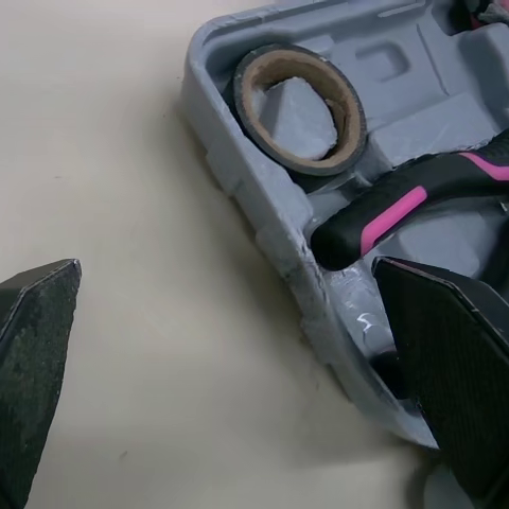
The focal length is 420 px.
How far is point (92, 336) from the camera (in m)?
0.10
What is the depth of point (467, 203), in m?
0.13
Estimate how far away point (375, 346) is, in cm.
10.8
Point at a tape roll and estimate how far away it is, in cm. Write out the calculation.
Pixel: (298, 101)
Opposite edges: (246, 55), (353, 163)
Apparent size = √((353 − 246)² + (163 − 55)²) = 152 px
Real size ≈ 4.1 cm
Depth = focal length × real size ÷ apparent size = 420 × 4.1 ÷ 152 = 11.3 cm
